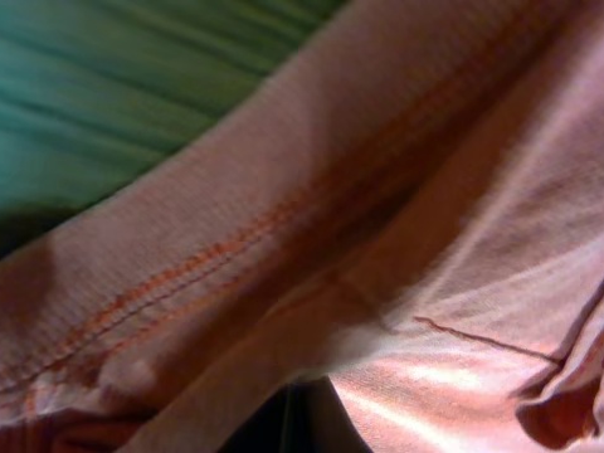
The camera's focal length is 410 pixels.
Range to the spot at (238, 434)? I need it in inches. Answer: roughly 2.3 inches
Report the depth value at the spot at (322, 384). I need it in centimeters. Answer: roughly 7.5 centimeters
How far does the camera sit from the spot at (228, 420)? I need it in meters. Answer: roughly 0.099 meters
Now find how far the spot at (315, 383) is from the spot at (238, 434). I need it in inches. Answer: roughly 0.8 inches
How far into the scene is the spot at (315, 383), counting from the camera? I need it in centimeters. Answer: roughly 7.6 centimeters
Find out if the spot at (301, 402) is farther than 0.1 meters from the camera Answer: no
